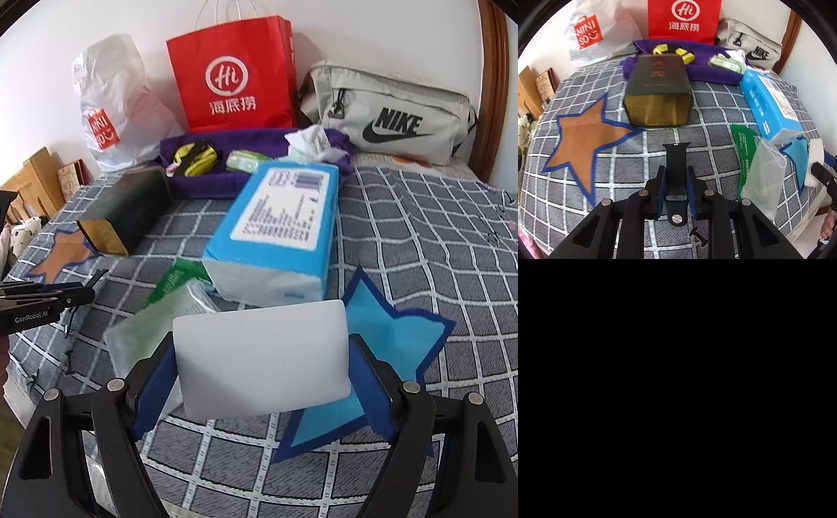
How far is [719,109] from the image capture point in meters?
0.200

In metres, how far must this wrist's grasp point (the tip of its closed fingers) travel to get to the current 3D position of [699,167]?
0.034

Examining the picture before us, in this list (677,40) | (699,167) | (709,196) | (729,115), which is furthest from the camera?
(677,40)

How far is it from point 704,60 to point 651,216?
37.2 cm

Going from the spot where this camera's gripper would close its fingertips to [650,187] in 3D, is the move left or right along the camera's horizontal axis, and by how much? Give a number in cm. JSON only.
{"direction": "left", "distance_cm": 1.8}

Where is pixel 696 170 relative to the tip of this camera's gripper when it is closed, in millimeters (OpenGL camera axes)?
(26, -4, -14)

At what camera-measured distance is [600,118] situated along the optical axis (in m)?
0.171

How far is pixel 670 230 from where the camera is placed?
0.107 metres

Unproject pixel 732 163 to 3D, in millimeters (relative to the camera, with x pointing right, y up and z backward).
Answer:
(78, -33, -153)

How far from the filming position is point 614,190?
122 mm

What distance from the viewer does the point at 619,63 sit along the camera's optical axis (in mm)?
267

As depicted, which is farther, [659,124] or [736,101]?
[736,101]

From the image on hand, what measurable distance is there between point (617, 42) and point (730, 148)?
1.257 feet

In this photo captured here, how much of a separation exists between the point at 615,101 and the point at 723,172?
0.674 feet

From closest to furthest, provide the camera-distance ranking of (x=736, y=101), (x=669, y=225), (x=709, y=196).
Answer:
(x=709, y=196) < (x=669, y=225) < (x=736, y=101)

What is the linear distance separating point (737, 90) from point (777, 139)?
0.143m

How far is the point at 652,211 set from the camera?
0.062 m

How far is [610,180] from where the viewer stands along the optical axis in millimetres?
127

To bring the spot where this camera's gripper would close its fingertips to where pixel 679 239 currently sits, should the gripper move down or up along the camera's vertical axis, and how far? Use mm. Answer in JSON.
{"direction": "down", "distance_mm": 77}

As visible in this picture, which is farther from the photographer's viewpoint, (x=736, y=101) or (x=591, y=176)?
(x=736, y=101)

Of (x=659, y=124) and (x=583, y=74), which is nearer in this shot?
(x=659, y=124)

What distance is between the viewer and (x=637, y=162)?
14.4 centimetres

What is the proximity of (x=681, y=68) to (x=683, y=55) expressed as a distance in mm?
146

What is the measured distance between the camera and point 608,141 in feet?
0.503

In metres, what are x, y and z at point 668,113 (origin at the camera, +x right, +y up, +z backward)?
(-0.009, 0.031, -0.149)

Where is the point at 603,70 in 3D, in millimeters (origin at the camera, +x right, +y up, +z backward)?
(-192, 183, -248)

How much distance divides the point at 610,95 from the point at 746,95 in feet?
0.908
